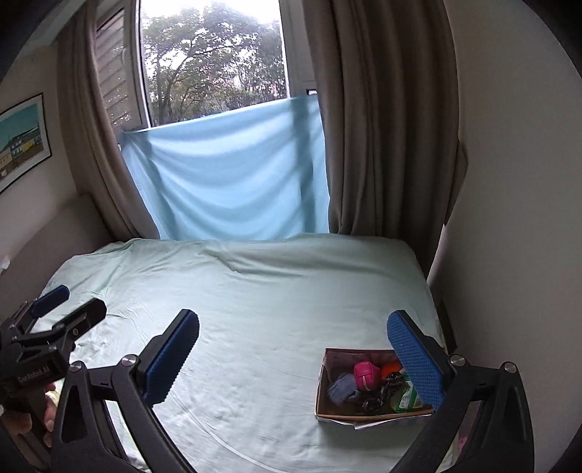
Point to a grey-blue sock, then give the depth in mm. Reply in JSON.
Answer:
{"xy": [342, 389], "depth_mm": 410}

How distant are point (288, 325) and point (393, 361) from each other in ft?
1.08

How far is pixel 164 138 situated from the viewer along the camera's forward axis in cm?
96.5

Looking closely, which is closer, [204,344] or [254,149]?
[204,344]

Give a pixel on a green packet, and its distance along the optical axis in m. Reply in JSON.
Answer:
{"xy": [406, 398], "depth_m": 0.375}

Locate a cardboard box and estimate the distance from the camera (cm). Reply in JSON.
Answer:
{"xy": [322, 391], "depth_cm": 40.9}

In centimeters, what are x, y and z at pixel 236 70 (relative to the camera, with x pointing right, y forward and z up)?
(-25.9, 78.2, 83.8)

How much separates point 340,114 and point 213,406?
0.97 meters

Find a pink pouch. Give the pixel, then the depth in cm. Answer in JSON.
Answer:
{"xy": [365, 374], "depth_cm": 40.7}

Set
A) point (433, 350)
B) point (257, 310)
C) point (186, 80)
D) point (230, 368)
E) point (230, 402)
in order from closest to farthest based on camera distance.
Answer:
point (433, 350) → point (230, 402) → point (230, 368) → point (257, 310) → point (186, 80)

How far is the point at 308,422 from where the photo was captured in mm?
413

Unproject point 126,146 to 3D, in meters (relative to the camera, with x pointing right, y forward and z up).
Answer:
(-1.013, 0.988, 0.626)

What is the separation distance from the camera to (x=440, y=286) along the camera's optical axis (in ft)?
2.70

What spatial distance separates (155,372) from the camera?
65mm

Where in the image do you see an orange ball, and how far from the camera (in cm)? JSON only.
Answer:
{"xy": [390, 368], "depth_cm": 43.8}

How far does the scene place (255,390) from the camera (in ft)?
1.63

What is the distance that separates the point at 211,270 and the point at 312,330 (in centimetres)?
49.8

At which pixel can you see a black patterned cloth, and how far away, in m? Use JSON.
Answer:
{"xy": [387, 391], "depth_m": 0.391}

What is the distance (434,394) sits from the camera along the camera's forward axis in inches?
2.37

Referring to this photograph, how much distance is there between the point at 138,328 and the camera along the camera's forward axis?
66.8 cm

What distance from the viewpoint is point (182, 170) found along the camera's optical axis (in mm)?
1074

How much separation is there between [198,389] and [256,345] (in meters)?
0.23

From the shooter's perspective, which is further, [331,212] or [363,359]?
[331,212]
